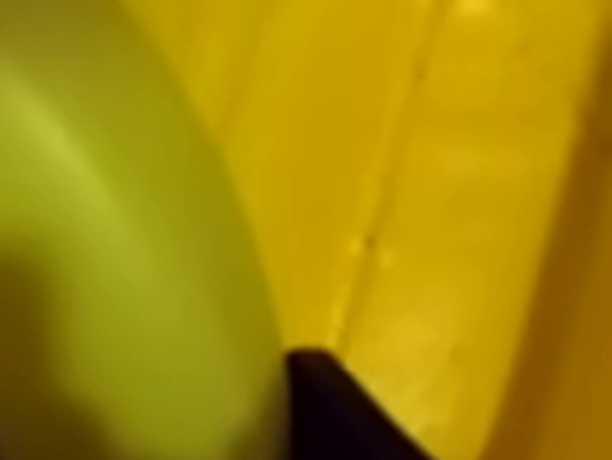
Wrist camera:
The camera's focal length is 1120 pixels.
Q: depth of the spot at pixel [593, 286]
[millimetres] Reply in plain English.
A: The z-distance from the camera to the spot at pixel [593, 286] is 313 mm.
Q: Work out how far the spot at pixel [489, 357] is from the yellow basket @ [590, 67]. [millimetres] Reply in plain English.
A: The straight-line distance between the spot at pixel [489, 357] and the yellow basket @ [590, 67] is 89 mm.
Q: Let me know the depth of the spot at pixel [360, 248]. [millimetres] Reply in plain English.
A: The camera is separated from the spot at pixel [360, 248] by 312 mm.
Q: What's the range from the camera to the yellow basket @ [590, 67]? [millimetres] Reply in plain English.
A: Seen from the camera, the yellow basket @ [590, 67] lies at a depth of 318 mm.
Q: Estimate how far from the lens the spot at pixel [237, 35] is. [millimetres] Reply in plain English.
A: The estimated depth of the spot at pixel [237, 35] from the camera is 307 mm.
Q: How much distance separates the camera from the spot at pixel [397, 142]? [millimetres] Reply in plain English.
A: The camera's distance to the spot at pixel [397, 142] comes out to 314 mm.
